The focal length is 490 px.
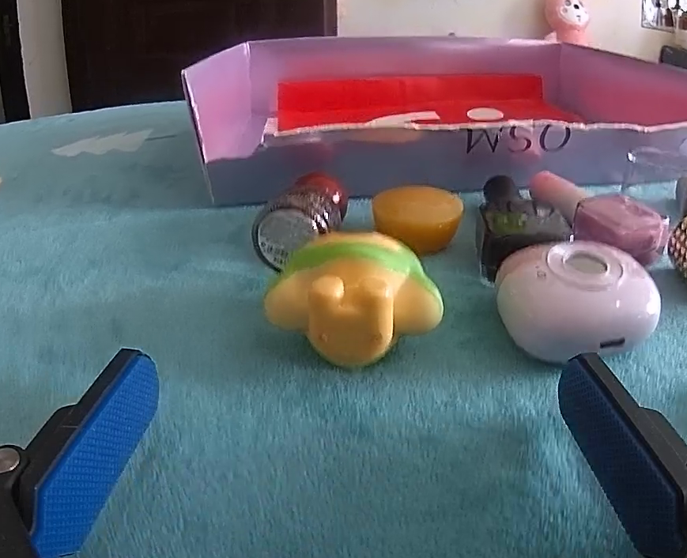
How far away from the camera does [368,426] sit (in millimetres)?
117

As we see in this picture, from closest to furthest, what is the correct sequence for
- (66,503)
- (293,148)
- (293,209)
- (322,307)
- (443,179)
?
(66,503), (322,307), (293,209), (293,148), (443,179)

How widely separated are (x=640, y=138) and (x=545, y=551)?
0.23 m

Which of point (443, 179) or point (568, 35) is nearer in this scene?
point (443, 179)

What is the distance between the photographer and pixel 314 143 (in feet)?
0.69

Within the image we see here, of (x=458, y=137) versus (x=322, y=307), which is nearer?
(x=322, y=307)

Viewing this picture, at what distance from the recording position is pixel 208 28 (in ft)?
3.27

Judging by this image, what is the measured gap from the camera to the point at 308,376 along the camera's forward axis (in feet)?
0.44

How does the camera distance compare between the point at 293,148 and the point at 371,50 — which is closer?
the point at 293,148

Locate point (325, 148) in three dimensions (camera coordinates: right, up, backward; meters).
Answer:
(-0.008, 0.058, -0.213)

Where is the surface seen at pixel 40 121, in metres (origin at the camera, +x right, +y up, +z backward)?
(-0.368, 0.177, -0.484)

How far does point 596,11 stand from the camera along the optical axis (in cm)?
118.9

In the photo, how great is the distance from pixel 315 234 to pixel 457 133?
0.294ft

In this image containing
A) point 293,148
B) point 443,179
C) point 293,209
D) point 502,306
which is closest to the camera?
point 502,306

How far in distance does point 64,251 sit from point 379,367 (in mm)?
156

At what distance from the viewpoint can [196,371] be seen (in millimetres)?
135

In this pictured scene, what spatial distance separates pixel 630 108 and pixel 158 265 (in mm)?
350

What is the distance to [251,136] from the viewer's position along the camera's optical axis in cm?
34.9

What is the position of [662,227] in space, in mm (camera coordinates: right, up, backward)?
(130, 17, -167)

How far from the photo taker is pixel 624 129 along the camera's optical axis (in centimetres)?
22.0

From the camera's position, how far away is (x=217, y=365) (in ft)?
0.45

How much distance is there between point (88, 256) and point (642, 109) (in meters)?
0.38
